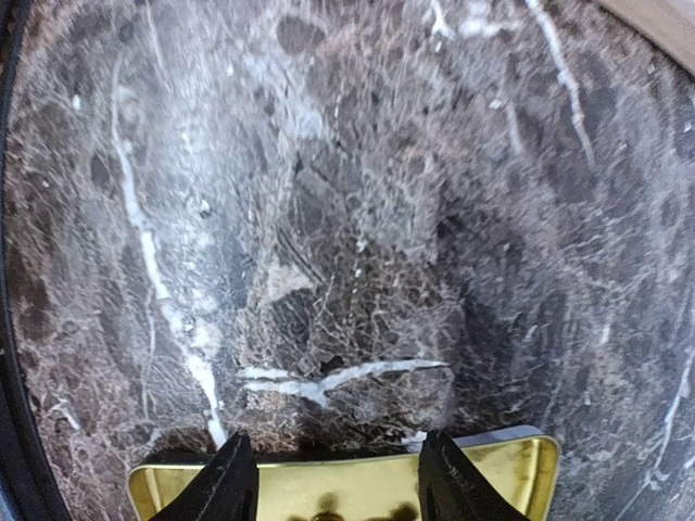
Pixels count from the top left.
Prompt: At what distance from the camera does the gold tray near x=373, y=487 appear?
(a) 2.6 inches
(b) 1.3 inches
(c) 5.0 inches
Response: c

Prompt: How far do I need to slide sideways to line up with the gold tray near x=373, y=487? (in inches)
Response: right by 0.5 inches

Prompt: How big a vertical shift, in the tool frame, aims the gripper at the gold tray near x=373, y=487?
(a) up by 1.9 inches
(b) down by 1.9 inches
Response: b

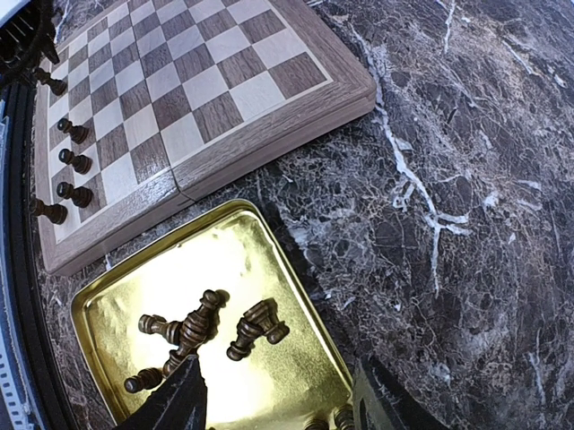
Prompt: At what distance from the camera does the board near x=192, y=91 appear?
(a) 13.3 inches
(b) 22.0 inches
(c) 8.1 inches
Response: c

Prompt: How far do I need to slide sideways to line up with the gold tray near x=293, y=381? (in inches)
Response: right by 0.3 inches

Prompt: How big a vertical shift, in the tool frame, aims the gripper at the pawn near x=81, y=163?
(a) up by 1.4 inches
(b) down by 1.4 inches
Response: a

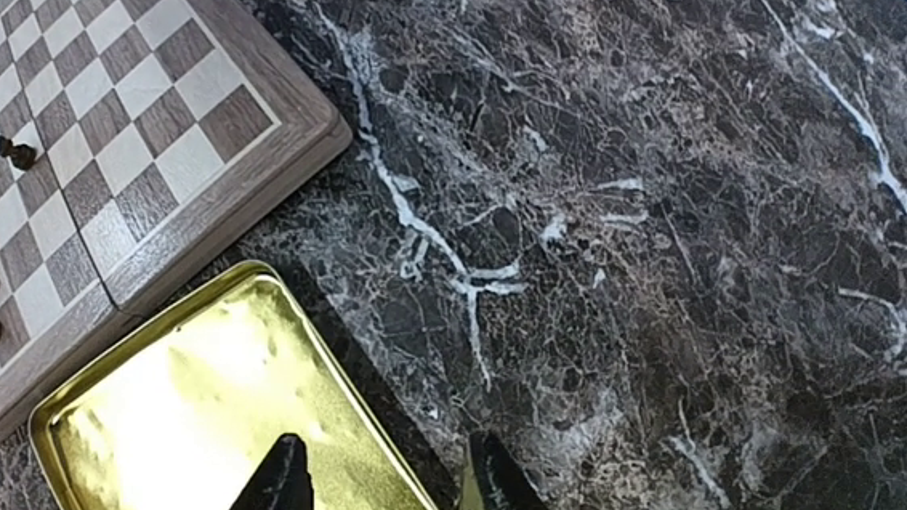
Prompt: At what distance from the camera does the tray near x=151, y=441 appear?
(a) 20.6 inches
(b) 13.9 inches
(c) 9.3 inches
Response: c

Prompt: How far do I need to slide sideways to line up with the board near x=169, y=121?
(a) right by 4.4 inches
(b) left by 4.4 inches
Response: b

